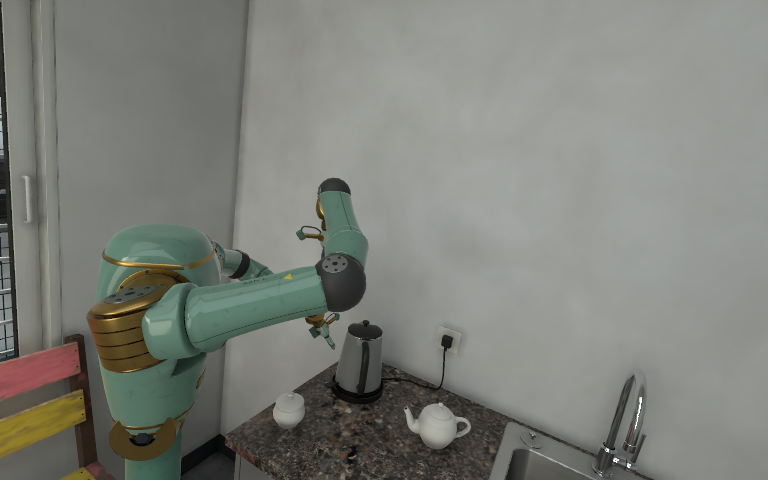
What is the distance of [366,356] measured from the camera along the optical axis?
3.579 ft

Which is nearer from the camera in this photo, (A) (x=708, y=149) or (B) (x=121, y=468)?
(A) (x=708, y=149)

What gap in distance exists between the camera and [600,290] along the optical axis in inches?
41.32

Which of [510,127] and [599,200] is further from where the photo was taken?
[510,127]

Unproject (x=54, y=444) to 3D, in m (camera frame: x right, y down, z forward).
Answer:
(-1.197, 0.743, 1.310)

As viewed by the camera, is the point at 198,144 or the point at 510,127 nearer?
the point at 510,127

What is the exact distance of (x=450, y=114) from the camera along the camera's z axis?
47.68 inches

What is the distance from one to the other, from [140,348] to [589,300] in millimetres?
1101

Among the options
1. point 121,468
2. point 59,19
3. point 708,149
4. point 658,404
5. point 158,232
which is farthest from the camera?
point 121,468

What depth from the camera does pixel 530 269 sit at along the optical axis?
1.137 meters

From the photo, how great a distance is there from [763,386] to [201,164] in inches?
78.23

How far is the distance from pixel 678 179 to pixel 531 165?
0.363 meters

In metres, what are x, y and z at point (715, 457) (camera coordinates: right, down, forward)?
(0.881, 0.578, 0.959)

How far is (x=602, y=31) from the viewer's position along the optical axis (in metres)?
0.987

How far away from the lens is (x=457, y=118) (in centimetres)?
120.1

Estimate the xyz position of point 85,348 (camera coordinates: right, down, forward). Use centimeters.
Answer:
(-110.0, 40.0, 132.9)

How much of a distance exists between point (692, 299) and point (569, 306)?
11.49 inches

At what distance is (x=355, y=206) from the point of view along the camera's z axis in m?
1.430

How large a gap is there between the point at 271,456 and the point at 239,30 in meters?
1.651

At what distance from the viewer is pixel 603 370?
1.066 meters

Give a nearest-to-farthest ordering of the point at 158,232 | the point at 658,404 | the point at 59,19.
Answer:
the point at 158,232 → the point at 658,404 → the point at 59,19

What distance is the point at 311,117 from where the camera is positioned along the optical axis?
1.491m

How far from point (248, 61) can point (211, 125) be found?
344mm
